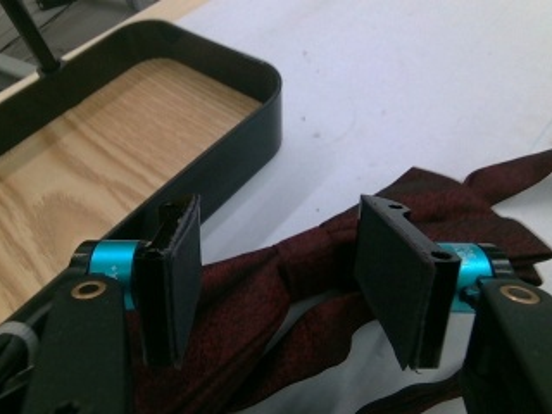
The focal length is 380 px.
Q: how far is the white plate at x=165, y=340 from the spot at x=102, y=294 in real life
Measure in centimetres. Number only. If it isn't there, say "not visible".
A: not visible
Q: Can you see the crumpled red fabric? Reply YES or NO.
A: YES
Q: How far away does the tray wall at x=261, y=116 sit from the point where this was shot, in centimetres? Number only. If it isn't there, say "not visible".
A: 13.7
Q: Where along the depth axis is the spot at x=128, y=69, counting from the camera, in centimetres? Number only.
A: 18.9
